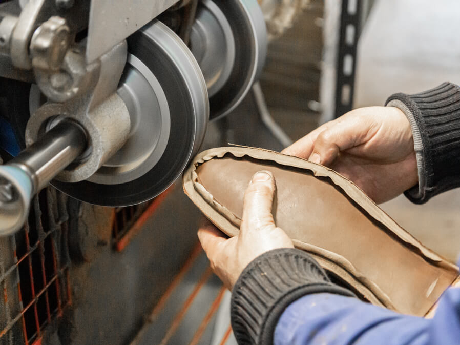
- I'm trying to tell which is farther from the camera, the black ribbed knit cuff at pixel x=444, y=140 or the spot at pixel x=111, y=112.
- It's the black ribbed knit cuff at pixel x=444, y=140.
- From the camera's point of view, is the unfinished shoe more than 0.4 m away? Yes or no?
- yes
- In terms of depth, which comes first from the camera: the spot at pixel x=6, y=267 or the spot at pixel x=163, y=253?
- The spot at pixel x=6, y=267 sits closer.
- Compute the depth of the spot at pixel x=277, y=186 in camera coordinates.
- It's roughly 0.68 m from the lens.
